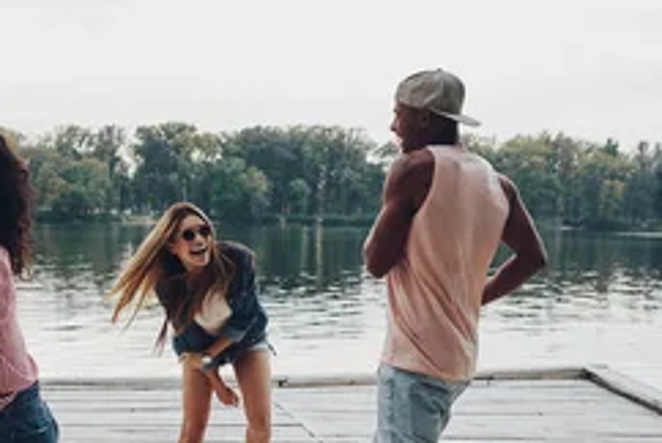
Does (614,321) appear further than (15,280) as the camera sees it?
Yes

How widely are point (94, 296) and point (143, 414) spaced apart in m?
29.1

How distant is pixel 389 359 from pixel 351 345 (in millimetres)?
22016

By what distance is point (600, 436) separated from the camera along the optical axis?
745 centimetres

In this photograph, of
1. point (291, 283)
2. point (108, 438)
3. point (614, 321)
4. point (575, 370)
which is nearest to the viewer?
point (108, 438)

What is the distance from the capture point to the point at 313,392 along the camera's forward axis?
28.7ft

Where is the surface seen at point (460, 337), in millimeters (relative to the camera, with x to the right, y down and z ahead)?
(407, 376, 3593)

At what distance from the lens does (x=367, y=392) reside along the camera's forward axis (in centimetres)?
890

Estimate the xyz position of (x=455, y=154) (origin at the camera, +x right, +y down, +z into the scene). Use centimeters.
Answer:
(38, -20, 358)

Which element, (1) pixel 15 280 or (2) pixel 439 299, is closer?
(1) pixel 15 280

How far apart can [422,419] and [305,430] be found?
12.4 ft

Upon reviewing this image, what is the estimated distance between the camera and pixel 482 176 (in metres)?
3.62

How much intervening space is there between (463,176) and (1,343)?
1.60 metres

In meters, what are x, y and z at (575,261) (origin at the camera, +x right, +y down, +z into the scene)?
(13.80, 2.44, 66.32)

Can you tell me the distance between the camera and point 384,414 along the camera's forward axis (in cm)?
366

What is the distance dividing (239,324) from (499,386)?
4889 mm

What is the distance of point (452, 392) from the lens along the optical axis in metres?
3.67

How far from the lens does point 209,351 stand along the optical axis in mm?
4765

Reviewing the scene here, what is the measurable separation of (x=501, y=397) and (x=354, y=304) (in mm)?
26995

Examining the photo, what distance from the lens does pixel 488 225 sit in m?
3.63

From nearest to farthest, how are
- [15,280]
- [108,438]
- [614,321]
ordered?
[15,280]
[108,438]
[614,321]

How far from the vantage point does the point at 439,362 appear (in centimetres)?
356
